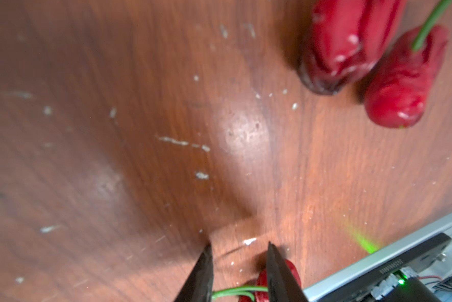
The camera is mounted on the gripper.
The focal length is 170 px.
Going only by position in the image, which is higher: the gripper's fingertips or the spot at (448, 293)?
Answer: the gripper's fingertips
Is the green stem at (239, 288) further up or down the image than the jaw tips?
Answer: down
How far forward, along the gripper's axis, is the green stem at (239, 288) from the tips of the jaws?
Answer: 0.007 meters
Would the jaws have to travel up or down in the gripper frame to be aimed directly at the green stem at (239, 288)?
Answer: down
